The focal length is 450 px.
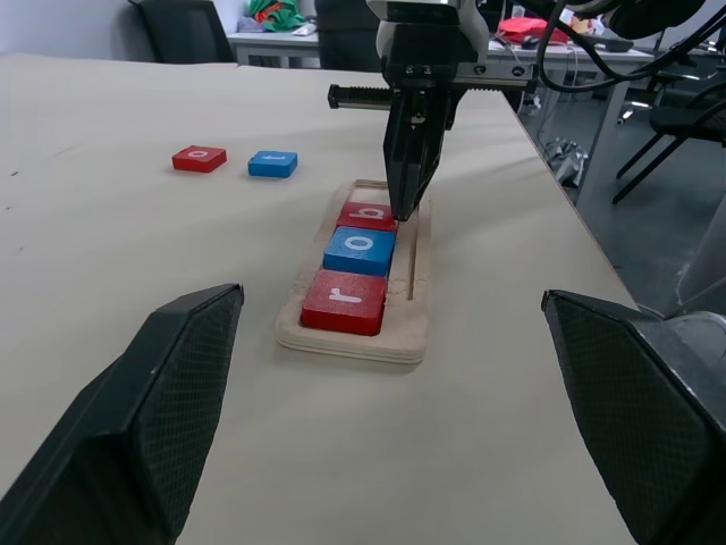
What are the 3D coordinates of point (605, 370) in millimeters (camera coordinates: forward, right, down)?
(76, 42, 16)

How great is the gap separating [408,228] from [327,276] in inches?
2.39

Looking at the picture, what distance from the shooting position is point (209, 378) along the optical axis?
0.079m

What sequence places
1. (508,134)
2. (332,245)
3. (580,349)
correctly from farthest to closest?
1. (508,134)
2. (332,245)
3. (580,349)

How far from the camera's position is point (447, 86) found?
227 millimetres

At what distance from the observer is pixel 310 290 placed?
0.179 meters

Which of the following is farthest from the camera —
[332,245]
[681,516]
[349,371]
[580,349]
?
[332,245]

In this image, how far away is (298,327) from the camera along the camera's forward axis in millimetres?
167

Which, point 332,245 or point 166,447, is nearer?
point 166,447

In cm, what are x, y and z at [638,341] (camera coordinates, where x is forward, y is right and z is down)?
(6.8, 4.3, 1.0)

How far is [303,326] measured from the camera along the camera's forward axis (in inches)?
6.65

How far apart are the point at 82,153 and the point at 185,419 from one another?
1.204ft

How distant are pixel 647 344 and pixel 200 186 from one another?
0.293 meters

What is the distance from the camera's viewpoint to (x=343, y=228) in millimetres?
220

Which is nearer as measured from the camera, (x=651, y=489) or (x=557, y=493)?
(x=651, y=489)

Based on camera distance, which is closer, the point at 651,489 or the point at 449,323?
the point at 651,489

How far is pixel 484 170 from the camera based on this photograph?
33.6cm

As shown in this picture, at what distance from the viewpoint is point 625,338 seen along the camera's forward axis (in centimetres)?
7.1

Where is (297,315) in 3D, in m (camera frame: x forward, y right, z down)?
(0.173, -0.024, 0.015)

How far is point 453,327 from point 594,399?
10.2 cm

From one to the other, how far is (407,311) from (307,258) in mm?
57

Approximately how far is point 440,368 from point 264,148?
27.9cm

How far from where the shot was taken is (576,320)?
87mm
